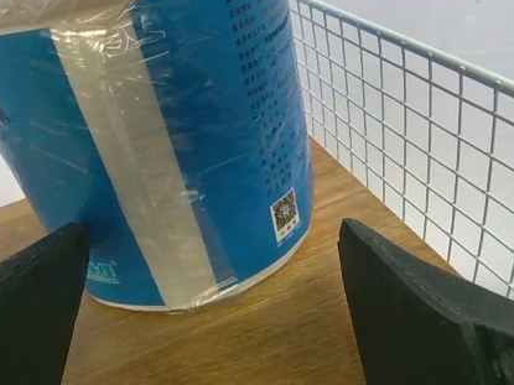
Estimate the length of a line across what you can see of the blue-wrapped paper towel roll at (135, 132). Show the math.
Real span: about 9.2 cm
Edges: (4, 159), (301, 98)
Span in the image = sqrt((301 - 4)^2 + (159 - 98)^2) = 303 px
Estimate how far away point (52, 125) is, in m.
0.125
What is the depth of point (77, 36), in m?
0.111
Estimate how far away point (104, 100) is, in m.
0.120
